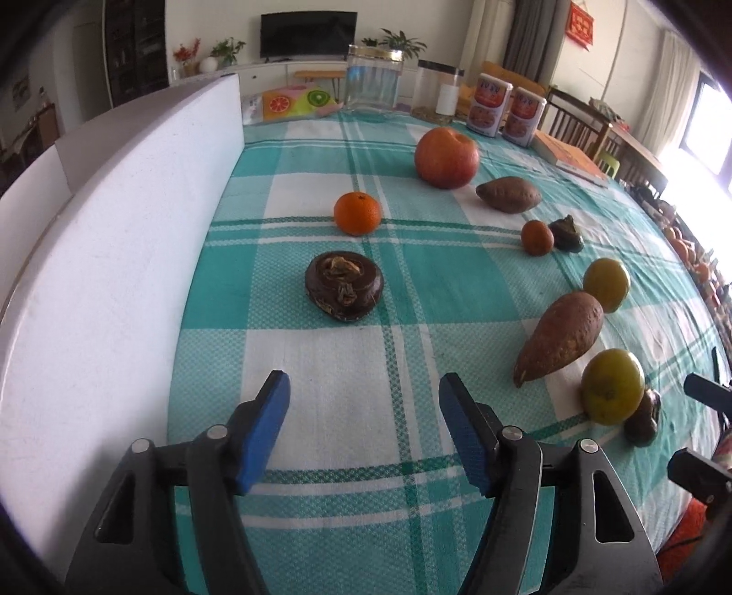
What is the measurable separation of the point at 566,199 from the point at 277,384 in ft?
1.46

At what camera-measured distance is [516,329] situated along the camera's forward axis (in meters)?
0.17

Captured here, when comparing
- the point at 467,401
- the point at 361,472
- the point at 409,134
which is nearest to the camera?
the point at 467,401

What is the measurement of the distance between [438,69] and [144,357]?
536 millimetres

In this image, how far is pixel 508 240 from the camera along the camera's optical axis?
229 mm

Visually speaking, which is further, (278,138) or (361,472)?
(278,138)

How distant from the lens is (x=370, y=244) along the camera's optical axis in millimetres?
201

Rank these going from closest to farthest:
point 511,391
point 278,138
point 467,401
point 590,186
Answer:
1. point 467,401
2. point 511,391
3. point 278,138
4. point 590,186

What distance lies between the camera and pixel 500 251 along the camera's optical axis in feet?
0.71

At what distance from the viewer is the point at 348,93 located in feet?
1.21

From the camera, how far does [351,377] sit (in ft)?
0.46

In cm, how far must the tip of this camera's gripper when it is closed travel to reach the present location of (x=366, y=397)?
1.3

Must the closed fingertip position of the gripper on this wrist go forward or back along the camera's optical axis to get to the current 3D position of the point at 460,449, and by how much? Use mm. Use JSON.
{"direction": "back", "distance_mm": 45}

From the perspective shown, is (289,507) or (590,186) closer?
(289,507)

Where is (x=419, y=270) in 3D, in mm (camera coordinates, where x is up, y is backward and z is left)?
(22, -191, -39)

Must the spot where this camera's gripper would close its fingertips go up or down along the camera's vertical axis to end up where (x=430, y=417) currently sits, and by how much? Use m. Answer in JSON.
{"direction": "down", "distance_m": 0.023}

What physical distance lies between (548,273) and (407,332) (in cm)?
15.3

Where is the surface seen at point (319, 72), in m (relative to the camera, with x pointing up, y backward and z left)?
(1.982, -1.807, 0.372)

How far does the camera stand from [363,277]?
153 mm

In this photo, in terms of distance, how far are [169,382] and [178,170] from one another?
0.12m

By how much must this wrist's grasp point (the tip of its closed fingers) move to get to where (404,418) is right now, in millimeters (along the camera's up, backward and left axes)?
(-22, 0, -21)

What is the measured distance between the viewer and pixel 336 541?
91mm

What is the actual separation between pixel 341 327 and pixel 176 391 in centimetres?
10.0

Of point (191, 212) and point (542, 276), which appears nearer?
point (191, 212)

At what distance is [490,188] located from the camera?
23.5 centimetres

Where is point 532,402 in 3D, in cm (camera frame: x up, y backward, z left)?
(-6.0, -13.9, -10.1)

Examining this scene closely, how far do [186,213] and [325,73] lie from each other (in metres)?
2.53
